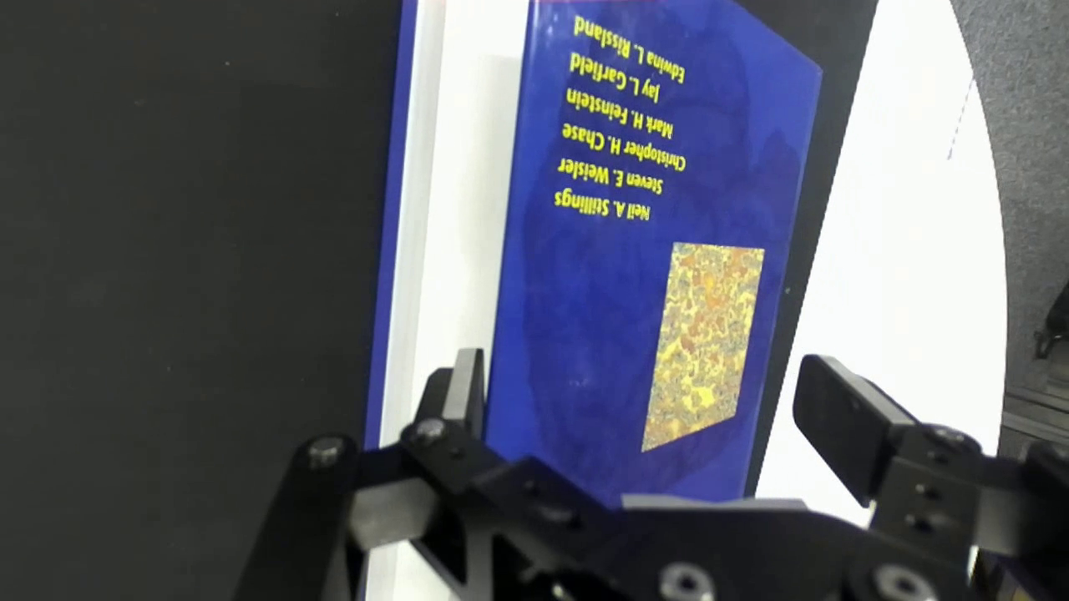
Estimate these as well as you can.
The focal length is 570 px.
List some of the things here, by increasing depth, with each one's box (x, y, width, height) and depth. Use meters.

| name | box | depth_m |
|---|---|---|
| black object | [235, 351, 834, 250] | 0.089 |
| black object | [0, 0, 401, 601] | 0.172 |
| blue book | [487, 0, 335, 506] | 0.187 |
| black object | [738, 0, 140, 495] | 0.296 |

